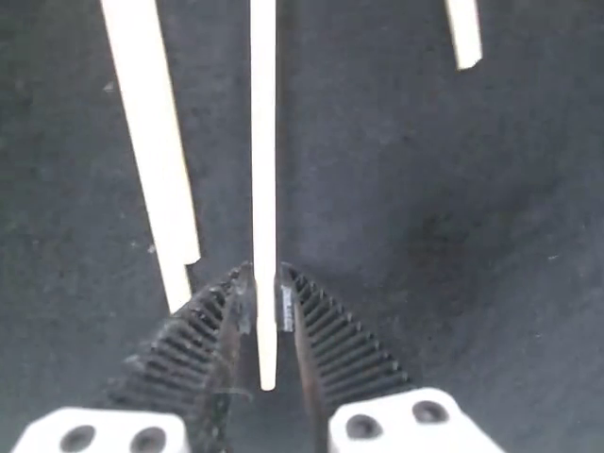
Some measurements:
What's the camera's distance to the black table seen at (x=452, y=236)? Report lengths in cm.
about 14.5 cm
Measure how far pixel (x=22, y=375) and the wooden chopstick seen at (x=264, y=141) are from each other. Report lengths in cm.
about 10.1 cm
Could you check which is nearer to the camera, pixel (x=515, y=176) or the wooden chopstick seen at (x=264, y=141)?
the wooden chopstick seen at (x=264, y=141)
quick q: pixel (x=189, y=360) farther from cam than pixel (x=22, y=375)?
no
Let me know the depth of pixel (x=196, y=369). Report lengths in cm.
about 8.9 cm
